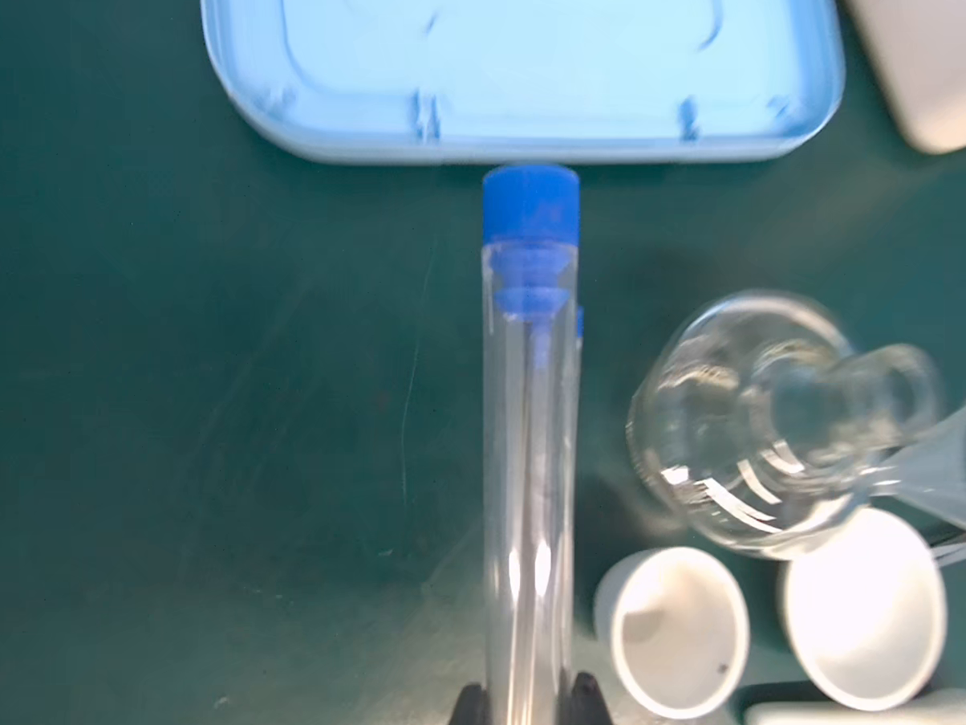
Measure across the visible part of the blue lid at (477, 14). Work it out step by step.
Physical size ~ 24.1 cm
Edge pixels: (200, 14), (837, 14)
Size in pixels = 837 - 200 = 637 px
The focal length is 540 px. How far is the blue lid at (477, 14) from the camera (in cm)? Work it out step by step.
Distance = focal length * physical size / size in pixels = 540 * 24.1 / 637 = 20.4 cm
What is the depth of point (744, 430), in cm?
15.0
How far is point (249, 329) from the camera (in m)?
0.17
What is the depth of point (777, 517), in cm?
15.2
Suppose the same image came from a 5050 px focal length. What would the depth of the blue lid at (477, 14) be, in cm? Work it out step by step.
Distance = focal length * physical size / size in pixels = 5050 * 24.1 / 637 = 191.1 cm
